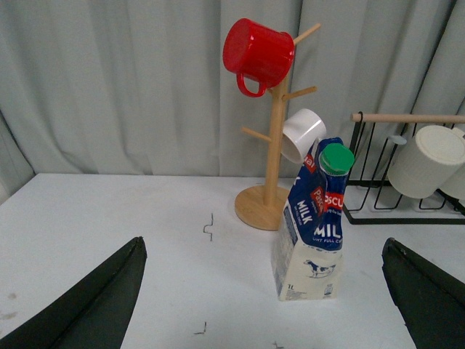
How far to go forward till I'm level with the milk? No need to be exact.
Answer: 162 millimeters.
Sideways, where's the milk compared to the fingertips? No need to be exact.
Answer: I'd say 77 millimeters to the right.
